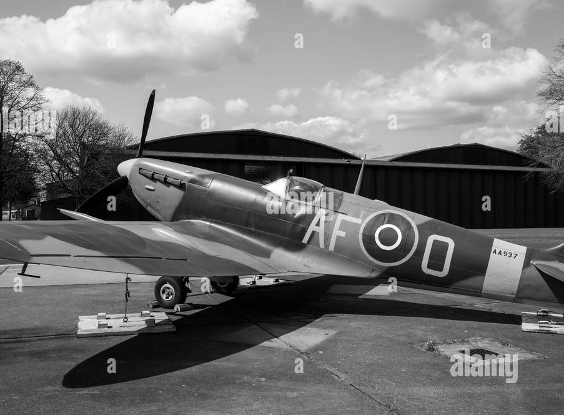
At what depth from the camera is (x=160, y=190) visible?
1207 cm

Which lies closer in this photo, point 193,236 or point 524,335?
point 524,335

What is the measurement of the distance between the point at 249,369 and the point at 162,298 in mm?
4384

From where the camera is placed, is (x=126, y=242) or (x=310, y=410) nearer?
(x=310, y=410)

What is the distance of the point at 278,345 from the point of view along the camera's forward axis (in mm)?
7532

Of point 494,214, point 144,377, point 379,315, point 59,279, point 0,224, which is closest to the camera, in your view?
point 144,377

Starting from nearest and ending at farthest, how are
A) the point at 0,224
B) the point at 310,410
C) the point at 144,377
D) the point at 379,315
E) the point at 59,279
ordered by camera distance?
the point at 310,410 → the point at 144,377 → the point at 0,224 → the point at 379,315 → the point at 59,279

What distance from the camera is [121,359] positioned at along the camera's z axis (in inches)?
268

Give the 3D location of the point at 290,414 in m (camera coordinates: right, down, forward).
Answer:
(0.09, 2.18, 4.86)

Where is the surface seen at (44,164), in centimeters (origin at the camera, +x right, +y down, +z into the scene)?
(-2126, -383, 4338)

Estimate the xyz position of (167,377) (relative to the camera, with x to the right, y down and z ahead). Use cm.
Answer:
(-149, 220, 606)

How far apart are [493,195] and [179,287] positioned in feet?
143

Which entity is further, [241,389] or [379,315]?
[379,315]

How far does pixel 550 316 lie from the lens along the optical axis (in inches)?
347

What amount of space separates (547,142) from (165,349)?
32501 millimetres

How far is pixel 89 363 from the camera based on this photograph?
21.7 ft

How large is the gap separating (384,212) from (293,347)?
3390 mm

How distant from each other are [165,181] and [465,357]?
8150 millimetres

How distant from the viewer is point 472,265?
8.46 m

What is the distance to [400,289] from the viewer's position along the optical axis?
13732mm

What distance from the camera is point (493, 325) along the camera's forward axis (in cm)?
885

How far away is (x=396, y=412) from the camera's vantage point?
4.89m

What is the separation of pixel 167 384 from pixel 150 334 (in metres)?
2.54
